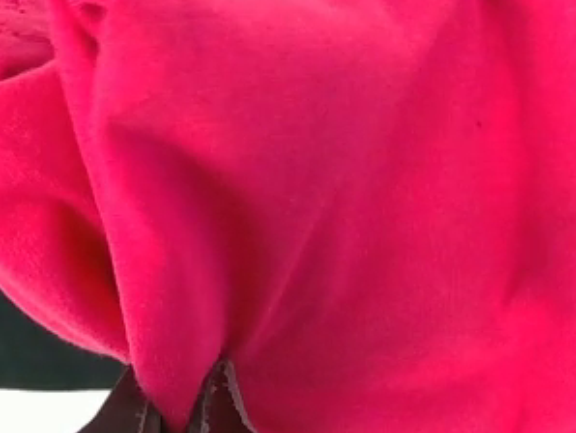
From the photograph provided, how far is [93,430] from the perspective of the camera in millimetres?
100

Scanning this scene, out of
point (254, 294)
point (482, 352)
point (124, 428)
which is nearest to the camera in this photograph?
point (124, 428)

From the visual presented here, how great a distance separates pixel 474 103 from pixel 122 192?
0.276 ft

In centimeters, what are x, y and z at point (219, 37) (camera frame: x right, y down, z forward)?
(-1.1, -2.7, 11.4)

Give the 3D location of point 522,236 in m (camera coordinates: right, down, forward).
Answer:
(0.051, 0.005, 0.170)

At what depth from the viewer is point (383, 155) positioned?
145 mm

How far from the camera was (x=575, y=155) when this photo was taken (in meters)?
0.16

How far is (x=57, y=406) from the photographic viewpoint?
310 millimetres

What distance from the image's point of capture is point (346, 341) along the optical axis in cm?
15.0

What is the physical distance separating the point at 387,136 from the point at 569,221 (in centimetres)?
5.0

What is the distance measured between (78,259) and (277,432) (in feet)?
0.18

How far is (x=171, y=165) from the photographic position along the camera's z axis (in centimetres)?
11.3

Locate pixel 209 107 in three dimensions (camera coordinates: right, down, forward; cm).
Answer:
(-1.2, -1.6, 11.4)

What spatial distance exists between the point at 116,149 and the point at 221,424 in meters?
0.04

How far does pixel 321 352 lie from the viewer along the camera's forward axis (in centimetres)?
14.8

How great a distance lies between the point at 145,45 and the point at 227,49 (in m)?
0.01

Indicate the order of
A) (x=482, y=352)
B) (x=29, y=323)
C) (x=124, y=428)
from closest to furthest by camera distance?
(x=124, y=428), (x=482, y=352), (x=29, y=323)

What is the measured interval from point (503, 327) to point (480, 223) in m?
0.03

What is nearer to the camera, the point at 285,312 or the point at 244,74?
the point at 244,74

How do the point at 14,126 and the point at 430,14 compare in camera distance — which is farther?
the point at 430,14

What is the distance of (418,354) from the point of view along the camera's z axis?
160 millimetres

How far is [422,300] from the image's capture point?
158mm
